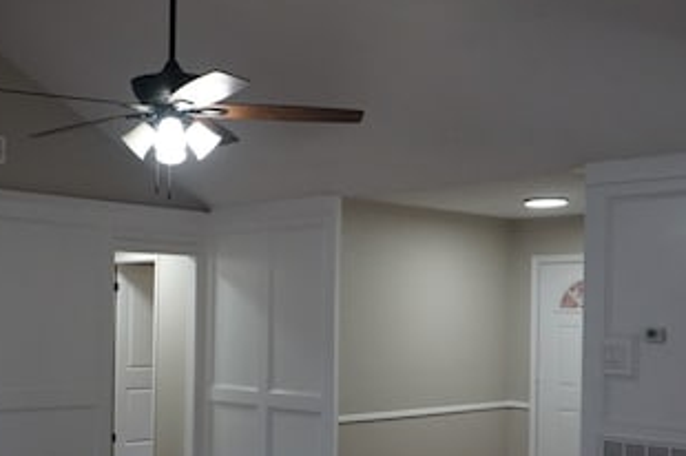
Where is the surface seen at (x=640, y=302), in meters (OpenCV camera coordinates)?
(1.62, 0.42, 5.41)

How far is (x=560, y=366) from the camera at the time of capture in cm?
821

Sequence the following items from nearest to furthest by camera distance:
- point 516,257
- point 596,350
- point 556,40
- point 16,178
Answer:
point 556,40
point 596,350
point 16,178
point 516,257

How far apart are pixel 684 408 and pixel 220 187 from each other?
3.75 m

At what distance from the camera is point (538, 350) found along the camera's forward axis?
834 centimetres

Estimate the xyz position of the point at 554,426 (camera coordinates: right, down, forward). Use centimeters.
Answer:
(179, 171, 819)

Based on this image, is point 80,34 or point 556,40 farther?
point 80,34

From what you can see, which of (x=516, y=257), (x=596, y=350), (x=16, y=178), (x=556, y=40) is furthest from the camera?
(x=516, y=257)

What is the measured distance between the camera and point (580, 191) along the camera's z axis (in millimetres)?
6914

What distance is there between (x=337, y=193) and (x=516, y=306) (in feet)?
7.87

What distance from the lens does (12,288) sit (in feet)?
21.2

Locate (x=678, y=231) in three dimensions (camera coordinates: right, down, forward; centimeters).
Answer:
(177, 3, 531)

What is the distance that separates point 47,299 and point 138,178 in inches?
49.6

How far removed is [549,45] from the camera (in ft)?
15.6

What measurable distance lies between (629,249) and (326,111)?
95.5 inches

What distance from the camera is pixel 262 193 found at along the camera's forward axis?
7.25 meters

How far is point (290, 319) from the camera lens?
7134 mm

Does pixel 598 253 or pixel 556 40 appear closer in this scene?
pixel 556 40

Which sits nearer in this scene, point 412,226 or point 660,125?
point 660,125

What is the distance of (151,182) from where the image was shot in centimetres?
743

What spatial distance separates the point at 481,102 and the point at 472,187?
1279 millimetres

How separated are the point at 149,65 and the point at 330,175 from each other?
59.6 inches

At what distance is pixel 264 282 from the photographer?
735cm
